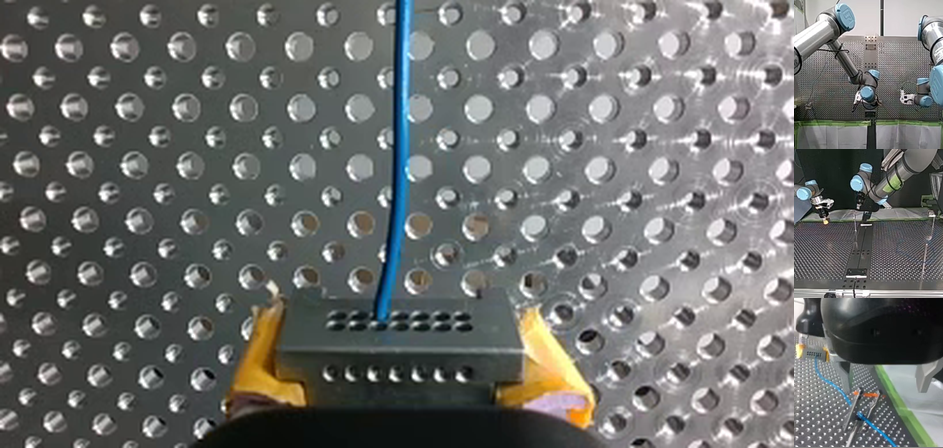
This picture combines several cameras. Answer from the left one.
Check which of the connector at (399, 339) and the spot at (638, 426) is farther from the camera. the spot at (638, 426)
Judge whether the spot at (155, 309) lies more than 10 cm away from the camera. yes
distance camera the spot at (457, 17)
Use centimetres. approx. 22.7 cm
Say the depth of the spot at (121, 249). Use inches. approx. 10.0 in
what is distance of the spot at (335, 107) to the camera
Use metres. approx. 0.235 m
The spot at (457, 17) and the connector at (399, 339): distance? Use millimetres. approx. 142 mm
